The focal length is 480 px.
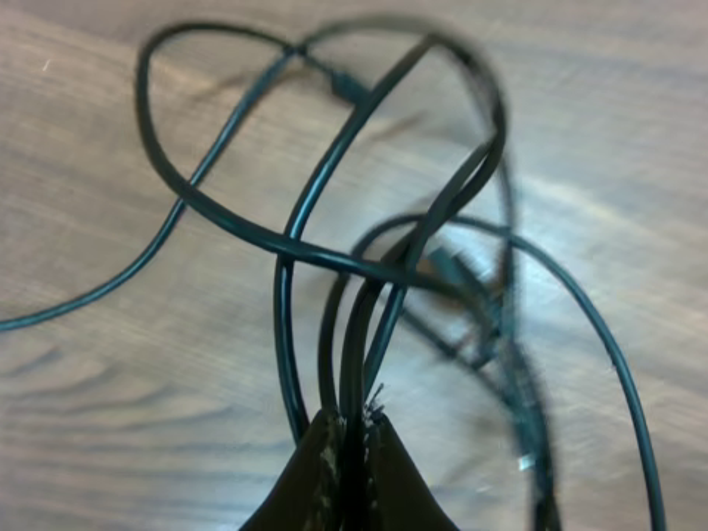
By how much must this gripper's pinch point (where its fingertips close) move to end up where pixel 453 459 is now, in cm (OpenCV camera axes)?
(4.9, 6.2, 14.1)

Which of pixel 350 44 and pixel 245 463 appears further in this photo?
pixel 350 44

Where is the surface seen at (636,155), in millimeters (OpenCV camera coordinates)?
(151, -59, 252)

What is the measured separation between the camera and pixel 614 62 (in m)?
0.258

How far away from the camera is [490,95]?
256mm

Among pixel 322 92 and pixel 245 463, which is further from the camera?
pixel 322 92

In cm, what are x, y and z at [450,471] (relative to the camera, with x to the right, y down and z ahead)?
(4.8, 10.2, 23.6)

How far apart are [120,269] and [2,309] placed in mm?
64

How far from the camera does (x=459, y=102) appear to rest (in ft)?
0.841

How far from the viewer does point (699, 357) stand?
241 millimetres

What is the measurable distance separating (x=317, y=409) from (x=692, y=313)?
7.80 inches

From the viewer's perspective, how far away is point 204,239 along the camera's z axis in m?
0.250

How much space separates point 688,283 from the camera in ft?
0.803

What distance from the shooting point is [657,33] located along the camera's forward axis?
0.853 ft

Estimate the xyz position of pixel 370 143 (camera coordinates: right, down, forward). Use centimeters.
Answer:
(0.9, -6.4, 25.4)

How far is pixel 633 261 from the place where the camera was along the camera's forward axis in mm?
246

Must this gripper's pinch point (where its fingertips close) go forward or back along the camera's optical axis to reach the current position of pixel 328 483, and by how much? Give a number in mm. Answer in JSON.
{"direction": "back", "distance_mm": 29}

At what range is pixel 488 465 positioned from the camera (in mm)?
236

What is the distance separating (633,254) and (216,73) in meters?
0.242

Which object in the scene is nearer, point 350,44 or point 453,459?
point 453,459

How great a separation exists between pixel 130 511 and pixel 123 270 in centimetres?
12.0

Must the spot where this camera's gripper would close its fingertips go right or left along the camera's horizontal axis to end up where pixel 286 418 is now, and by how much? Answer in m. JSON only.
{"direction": "left", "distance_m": 0.033}

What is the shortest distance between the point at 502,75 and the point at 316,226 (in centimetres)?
13.0

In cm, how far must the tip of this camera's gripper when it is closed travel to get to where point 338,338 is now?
14.7

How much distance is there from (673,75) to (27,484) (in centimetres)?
39.8
